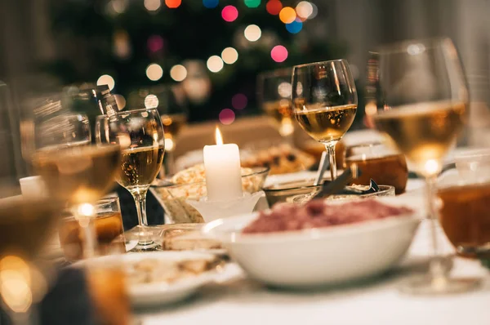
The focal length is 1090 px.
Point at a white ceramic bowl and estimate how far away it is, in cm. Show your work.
Pixel: (317, 250)
Edge pixels: (207, 235), (408, 247)
Span in the image = sqrt((408 - 207)^2 + (247 - 235)^2) = 201 px
Real span: about 19.1 cm
Distance = focal length * real span / span in the image = 1090 * 19.1 / 201 = 103.6 cm
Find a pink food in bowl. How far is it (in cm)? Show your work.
Pixel: (321, 215)
Edge pixels: (242, 230), (411, 209)
Span in the image = sqrt((411 - 242)^2 + (230 - 209)^2) = 170 px
Real span: about 16.7 cm
Distance = focal length * real span / span in the image = 1090 * 16.7 / 170 = 107.1 cm
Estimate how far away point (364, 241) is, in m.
1.031
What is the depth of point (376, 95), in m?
1.141
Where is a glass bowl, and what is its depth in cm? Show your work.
Pixel: (197, 193)
Edge pixels: (162, 207), (268, 174)
Span in the image = sqrt((268 - 162)^2 + (207 - 174)^2) = 111 px
Real span: about 16.2 cm
Distance = focal length * real span / span in the image = 1090 * 16.2 / 111 = 159.1 cm
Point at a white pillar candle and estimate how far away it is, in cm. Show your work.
Pixel: (222, 171)
Edge pixels: (216, 127), (225, 200)
Span in the image = sqrt((225 - 216)^2 + (200 - 127)^2) = 74 px
Real span: about 9.9 cm
Distance = focal length * real span / span in the image = 1090 * 9.9 / 74 = 145.8 cm
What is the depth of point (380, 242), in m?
1.037
